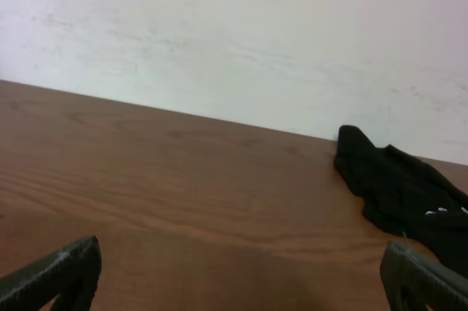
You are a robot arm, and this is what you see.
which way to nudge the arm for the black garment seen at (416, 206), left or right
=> right
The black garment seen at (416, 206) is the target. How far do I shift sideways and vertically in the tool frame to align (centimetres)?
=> right 24.6, down 16.0
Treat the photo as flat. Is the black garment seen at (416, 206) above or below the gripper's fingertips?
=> above
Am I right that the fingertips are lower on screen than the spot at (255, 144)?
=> yes
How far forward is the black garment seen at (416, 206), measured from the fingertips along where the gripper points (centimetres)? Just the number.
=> 26.5
